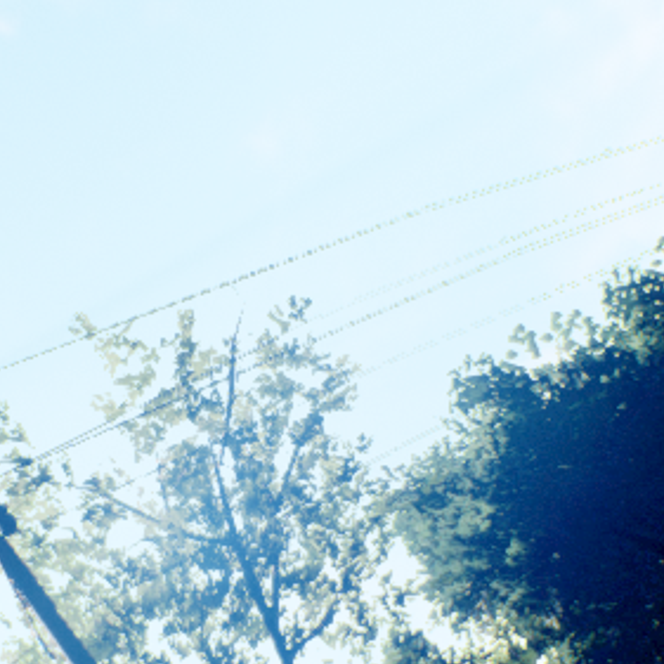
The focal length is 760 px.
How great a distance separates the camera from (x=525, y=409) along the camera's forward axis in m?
63.7

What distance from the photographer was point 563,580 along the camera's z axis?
200 feet

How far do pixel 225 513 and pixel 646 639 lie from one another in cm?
5923

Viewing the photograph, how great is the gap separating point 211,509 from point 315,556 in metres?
5.80

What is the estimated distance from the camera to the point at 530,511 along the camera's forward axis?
199 ft

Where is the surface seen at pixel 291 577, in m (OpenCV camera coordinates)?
(-1.24, 7.55, 21.99)

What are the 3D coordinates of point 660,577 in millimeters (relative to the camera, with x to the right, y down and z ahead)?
(28931, 22602, 69164)

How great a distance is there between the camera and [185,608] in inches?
912

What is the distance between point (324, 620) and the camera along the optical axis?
23925 millimetres

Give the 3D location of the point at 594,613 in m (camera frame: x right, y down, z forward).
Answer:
(22.07, 24.50, 64.80)

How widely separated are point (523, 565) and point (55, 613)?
5464 centimetres

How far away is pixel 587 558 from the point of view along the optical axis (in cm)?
5904

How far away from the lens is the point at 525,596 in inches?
2177

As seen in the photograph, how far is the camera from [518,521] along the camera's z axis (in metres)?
60.2

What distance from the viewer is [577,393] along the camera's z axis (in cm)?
6354
